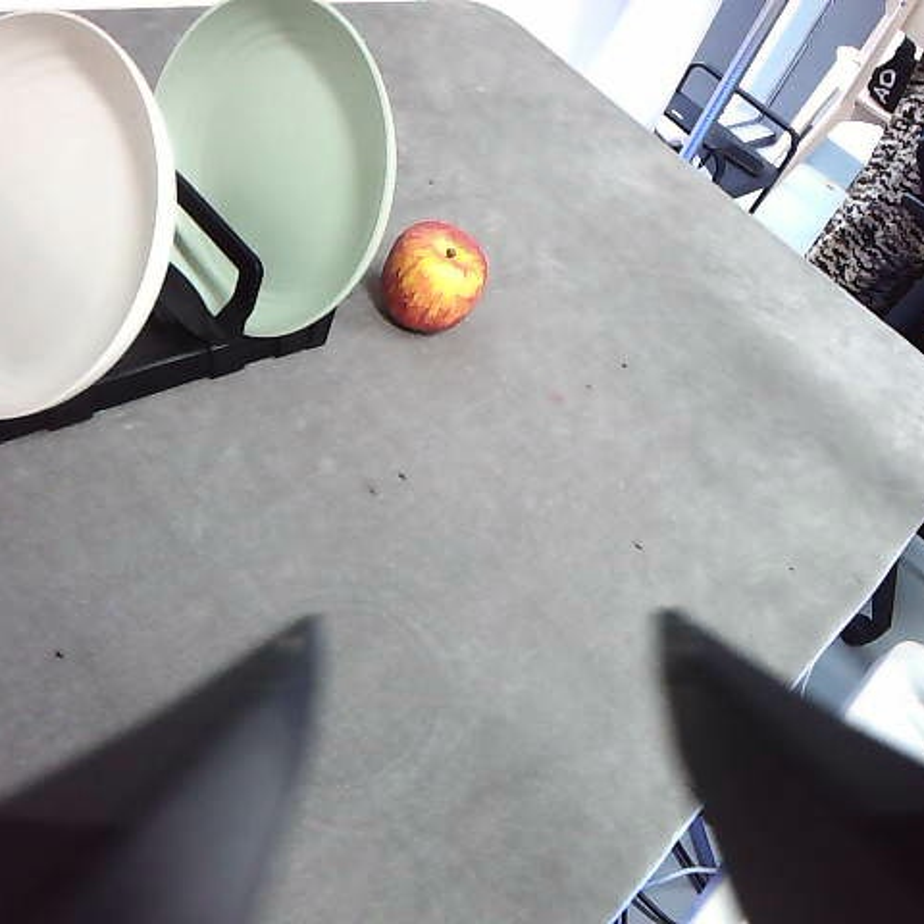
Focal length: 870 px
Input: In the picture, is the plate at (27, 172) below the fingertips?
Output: no
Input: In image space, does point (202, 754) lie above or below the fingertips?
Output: below
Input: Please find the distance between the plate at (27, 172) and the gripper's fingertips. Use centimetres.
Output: 43.7 cm
